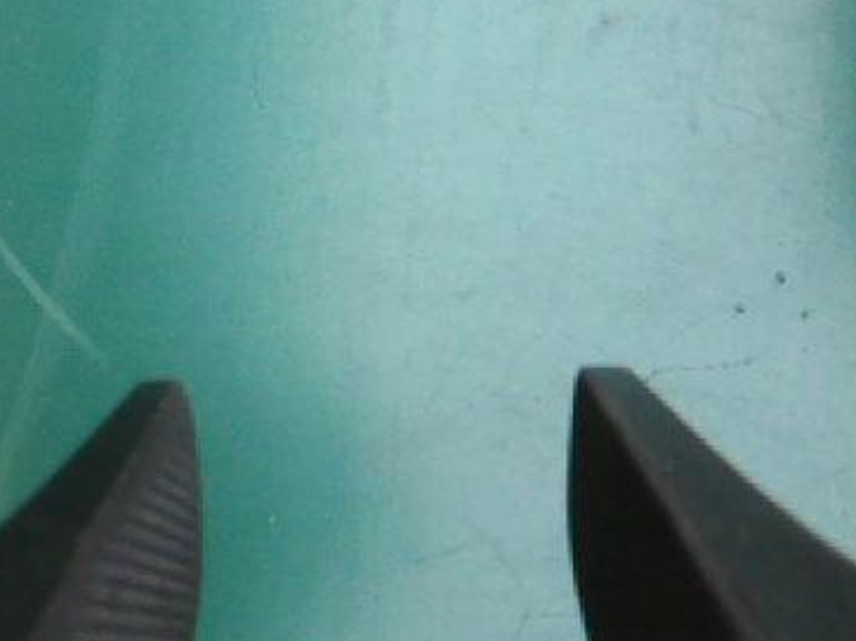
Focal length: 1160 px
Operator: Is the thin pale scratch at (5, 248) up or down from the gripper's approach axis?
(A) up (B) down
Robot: B
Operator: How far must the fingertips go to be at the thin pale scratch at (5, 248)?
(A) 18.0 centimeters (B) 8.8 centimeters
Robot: A
